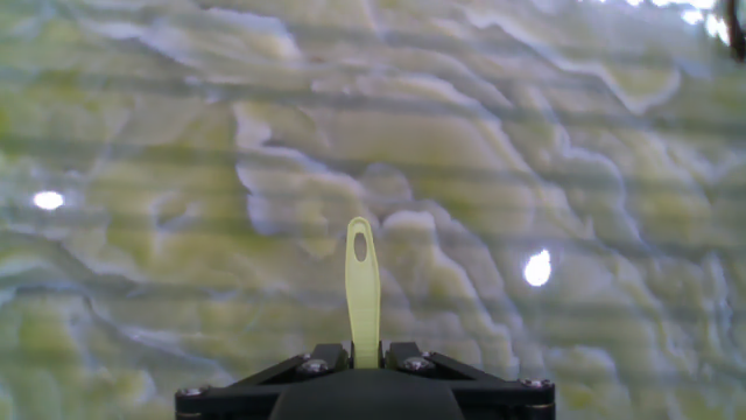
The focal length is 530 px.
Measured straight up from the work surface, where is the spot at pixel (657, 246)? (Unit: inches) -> 0.0 inches.
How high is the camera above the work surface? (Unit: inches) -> 12.5 inches.
